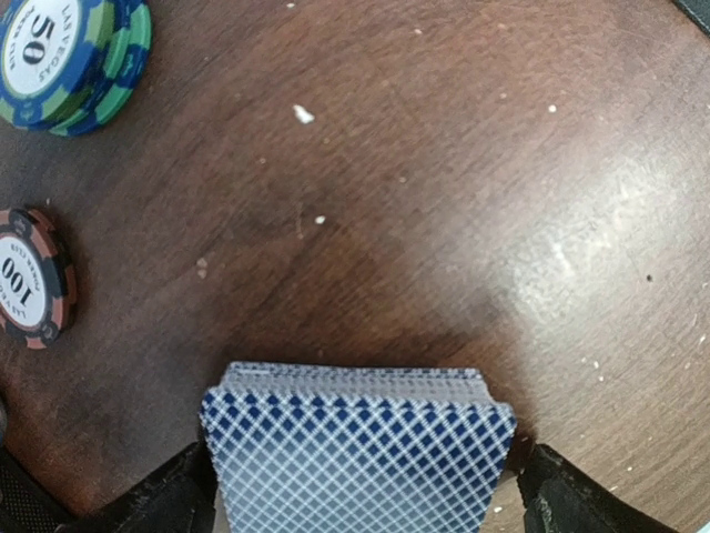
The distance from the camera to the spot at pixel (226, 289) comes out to 7.9 cm.
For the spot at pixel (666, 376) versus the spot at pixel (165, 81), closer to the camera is the spot at pixel (165, 81).
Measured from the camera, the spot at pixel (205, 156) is 7.0 cm away.
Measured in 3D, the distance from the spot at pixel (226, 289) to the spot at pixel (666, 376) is 12.9 cm.
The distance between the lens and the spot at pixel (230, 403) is 7.0 cm.
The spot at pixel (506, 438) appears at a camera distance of 7.2 cm.
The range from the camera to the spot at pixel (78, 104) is 5.8 cm.
